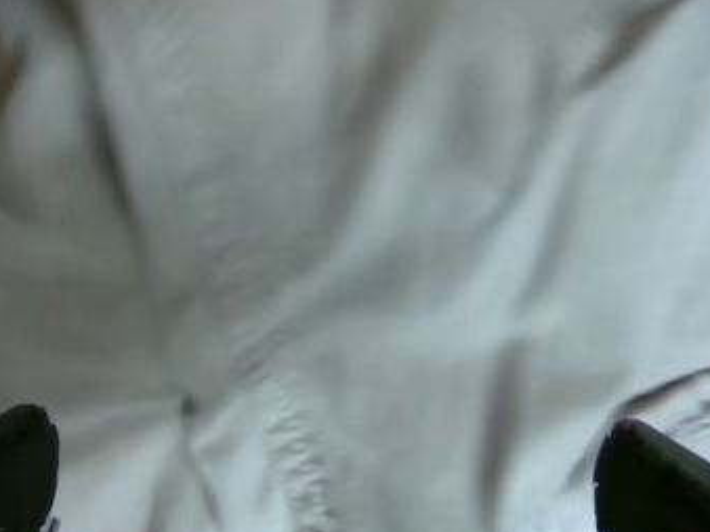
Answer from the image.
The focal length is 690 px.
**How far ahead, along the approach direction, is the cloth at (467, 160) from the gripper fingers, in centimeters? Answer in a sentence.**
The forward offset of the cloth at (467, 160) from the gripper's fingertips along the gripper's axis is 9.7 cm.

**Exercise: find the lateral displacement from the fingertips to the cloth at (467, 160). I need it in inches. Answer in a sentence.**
The TCP must translate sideways to align with the cloth at (467, 160), by 1.4 in to the right.

